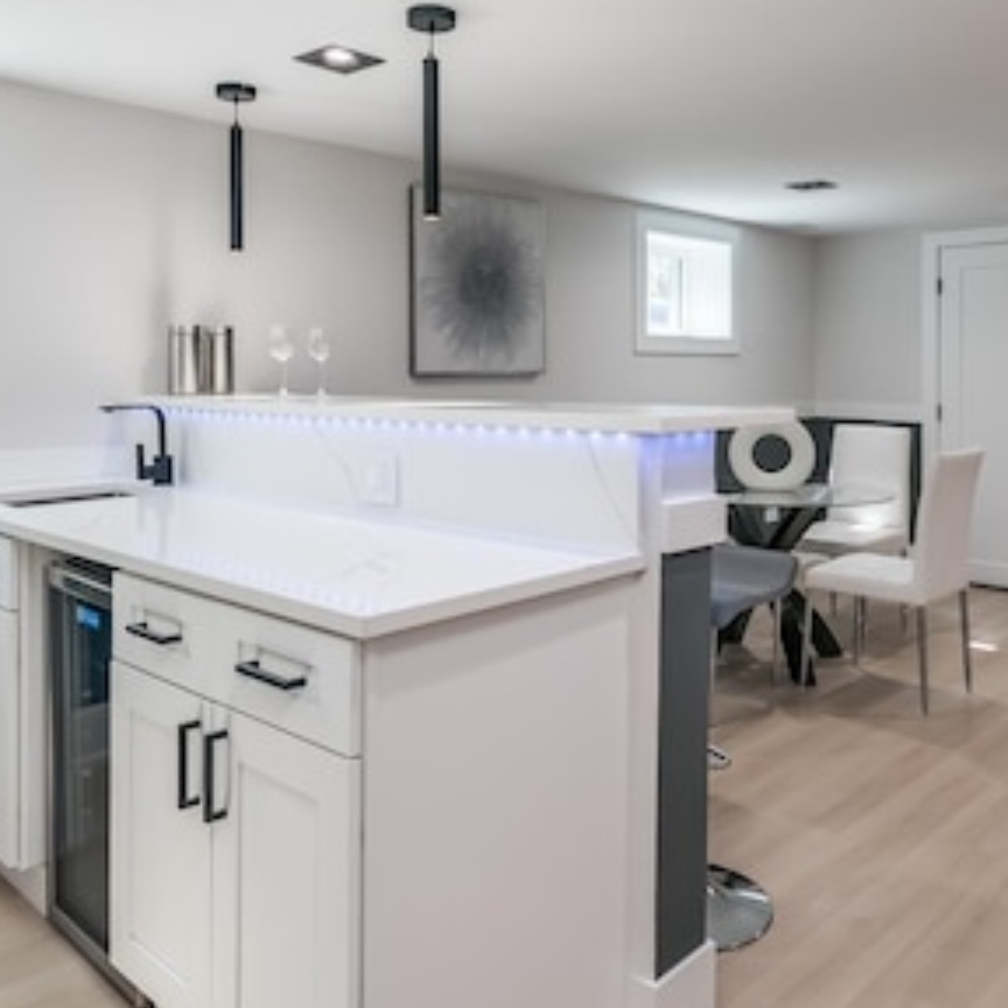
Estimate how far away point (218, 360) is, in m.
3.600
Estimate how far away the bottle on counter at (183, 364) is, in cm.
357.2
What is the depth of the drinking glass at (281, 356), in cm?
372.1
